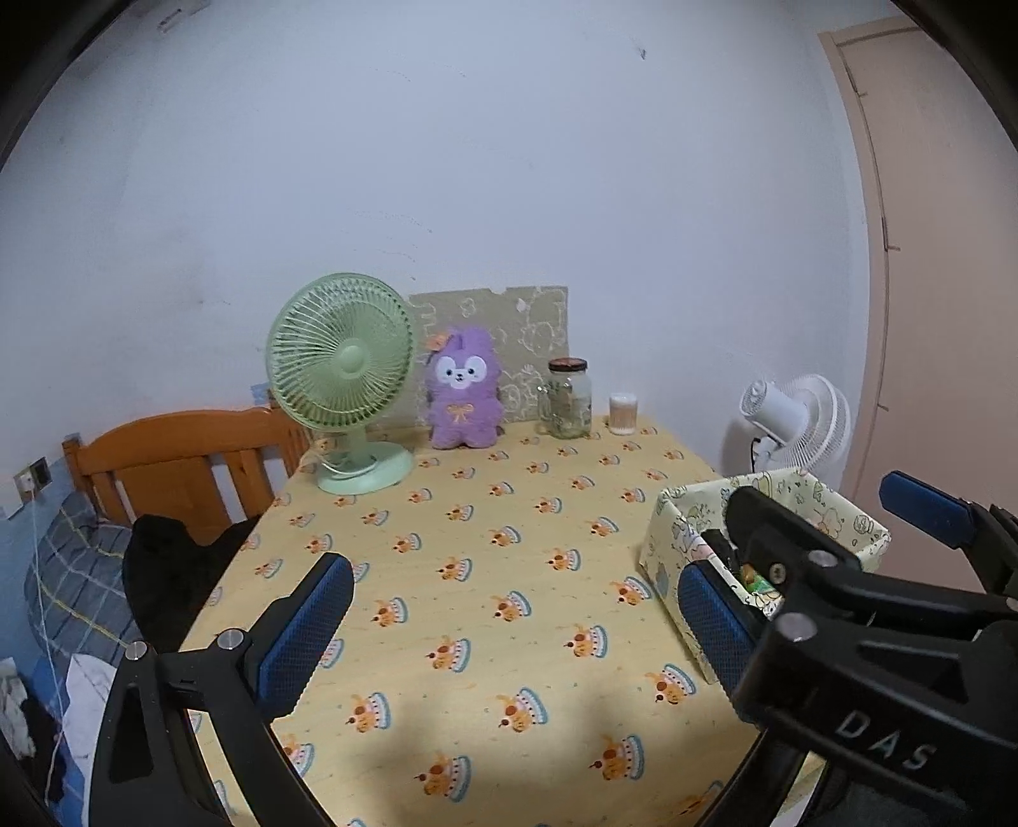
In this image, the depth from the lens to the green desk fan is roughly 47.4 centimeters.
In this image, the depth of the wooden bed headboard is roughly 69.9 centimeters.
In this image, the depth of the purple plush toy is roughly 68.3 centimeters.
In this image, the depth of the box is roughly 30.9 centimeters.
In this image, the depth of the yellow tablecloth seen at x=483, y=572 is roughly 39.8 centimeters.
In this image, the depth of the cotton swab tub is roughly 72.4 centimeters.
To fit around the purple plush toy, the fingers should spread 12.9 centimeters.
